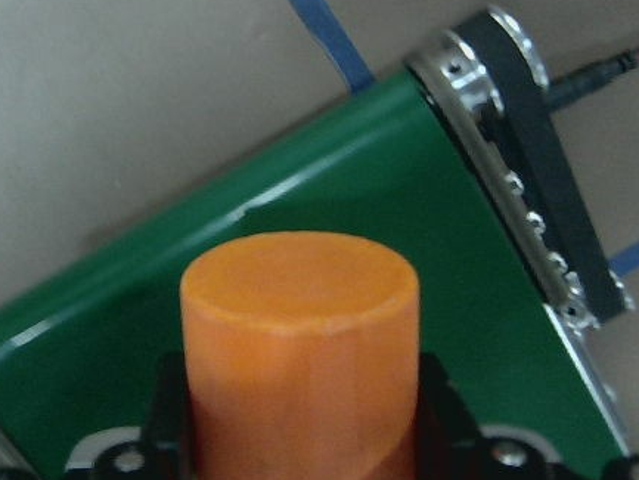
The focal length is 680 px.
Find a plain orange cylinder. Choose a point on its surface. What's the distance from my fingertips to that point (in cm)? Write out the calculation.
Where the fingertips would meet: at (295, 390), depth ~ 16.0 cm
Plain orange cylinder: at (303, 319), depth ~ 12.1 cm
Ahead = object depth - fingertip depth = 12.1 - 16.0 = -3.9 cm
Right of the fingertips ~ -0.2 cm
Down from the fingertips ~ -2.7 cm
Total distance = sqrt(ahead**2 + right**2 + down**2) = sqrt((-3.9)**2 + (-0.2)**2 + (-2.7)**2) = 4.7 cm
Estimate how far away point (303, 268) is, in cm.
14.2
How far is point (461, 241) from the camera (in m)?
0.189
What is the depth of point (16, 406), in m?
0.196
